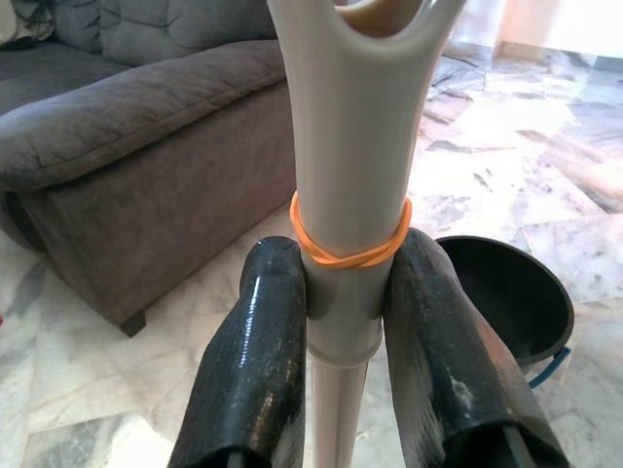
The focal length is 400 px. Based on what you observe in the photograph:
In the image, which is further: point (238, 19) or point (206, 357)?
point (238, 19)

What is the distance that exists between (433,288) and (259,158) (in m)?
0.937

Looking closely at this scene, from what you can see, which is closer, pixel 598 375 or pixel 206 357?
pixel 206 357

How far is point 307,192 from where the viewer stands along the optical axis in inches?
2.89

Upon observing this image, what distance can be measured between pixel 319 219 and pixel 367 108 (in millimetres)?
22

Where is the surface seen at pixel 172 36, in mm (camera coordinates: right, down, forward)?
(-356, -495, 1008)

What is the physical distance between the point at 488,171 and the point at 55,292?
4.754 ft

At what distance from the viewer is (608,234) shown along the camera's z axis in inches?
47.52

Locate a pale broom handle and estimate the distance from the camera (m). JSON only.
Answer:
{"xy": [350, 146], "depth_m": 0.062}

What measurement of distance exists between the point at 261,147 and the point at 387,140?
36.66 inches

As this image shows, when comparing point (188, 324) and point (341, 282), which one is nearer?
point (341, 282)

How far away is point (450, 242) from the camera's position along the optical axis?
784 millimetres

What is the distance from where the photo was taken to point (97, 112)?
0.672 m

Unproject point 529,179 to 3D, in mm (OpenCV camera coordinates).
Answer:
(780, -187, 1431)

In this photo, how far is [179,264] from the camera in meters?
0.925

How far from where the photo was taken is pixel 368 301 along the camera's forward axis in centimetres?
8.6

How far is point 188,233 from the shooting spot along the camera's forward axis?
0.894 m

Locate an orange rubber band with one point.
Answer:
(344,262)

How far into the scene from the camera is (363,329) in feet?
0.306
